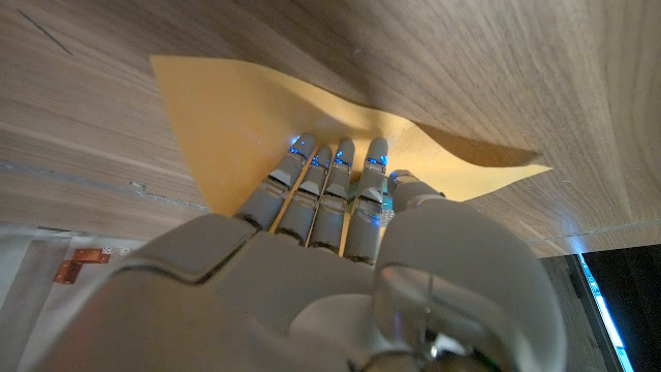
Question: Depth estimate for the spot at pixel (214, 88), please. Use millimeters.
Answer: It's 116 millimeters away.

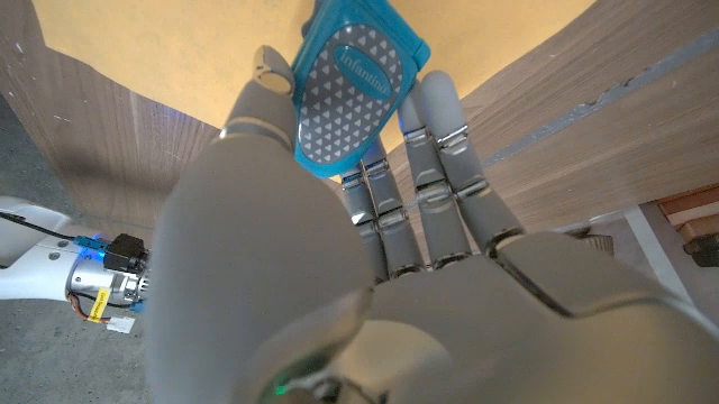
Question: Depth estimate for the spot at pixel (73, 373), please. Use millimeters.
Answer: It's 605 millimeters away.

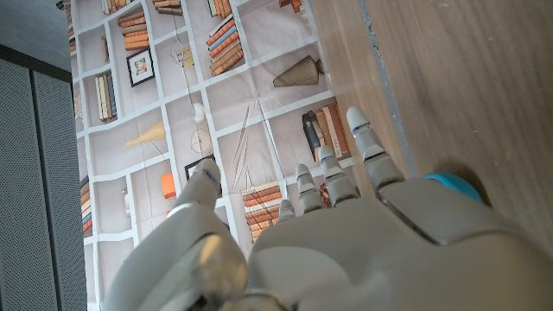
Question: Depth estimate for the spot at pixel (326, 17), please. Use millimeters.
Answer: It's 403 millimeters away.

